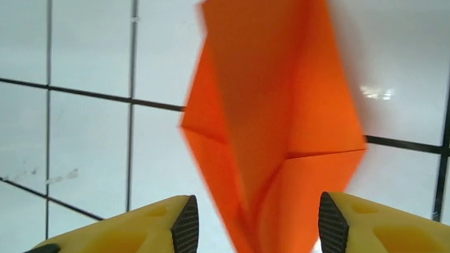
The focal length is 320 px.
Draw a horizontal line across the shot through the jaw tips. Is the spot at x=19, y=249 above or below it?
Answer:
Below.
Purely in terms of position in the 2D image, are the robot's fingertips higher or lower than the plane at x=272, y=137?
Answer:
Lower.
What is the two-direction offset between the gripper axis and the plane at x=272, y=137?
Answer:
Right 0.008 m, then down 0.020 m.
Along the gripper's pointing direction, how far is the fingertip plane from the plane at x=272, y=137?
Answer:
About 0.067 m.
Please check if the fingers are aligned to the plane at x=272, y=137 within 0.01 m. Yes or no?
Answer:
No.
